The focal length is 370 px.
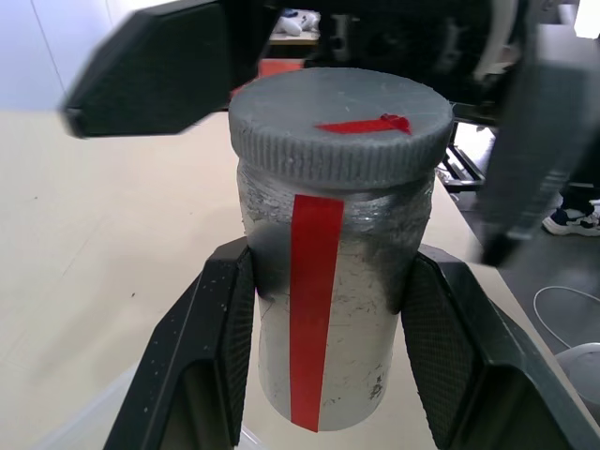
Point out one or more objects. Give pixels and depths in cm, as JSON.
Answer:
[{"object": "jar", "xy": [333, 310], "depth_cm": 8.1}]

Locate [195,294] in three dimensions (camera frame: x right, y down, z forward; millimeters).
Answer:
(-20, 14, 72)

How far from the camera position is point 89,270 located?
0.321m

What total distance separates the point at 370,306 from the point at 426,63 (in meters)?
0.067

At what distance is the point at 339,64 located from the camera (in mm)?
108

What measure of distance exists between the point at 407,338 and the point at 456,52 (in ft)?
0.245

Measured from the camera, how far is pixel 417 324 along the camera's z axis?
0.276 ft

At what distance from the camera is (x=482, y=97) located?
97 mm

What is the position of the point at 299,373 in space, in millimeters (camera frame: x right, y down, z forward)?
(0, 38, 94)

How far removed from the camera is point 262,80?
0.085m

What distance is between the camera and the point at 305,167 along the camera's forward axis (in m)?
0.064

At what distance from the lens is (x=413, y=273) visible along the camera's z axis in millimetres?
87

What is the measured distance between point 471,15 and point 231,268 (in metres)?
0.083

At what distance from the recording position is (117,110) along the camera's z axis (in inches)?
3.06

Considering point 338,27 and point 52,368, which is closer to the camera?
point 338,27

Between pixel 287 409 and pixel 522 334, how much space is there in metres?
0.067

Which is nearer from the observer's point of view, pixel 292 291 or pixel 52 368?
pixel 292 291

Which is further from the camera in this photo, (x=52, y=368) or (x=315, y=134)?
(x=52, y=368)
